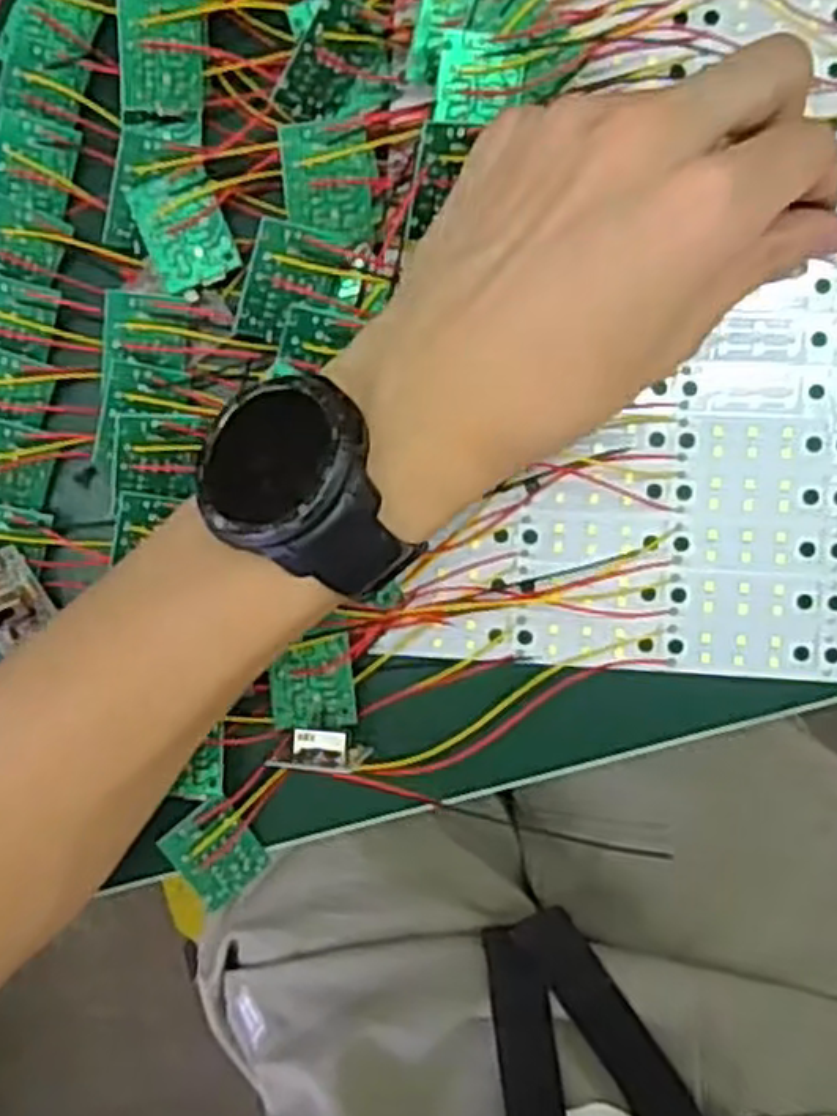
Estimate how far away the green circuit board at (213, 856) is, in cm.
34.5
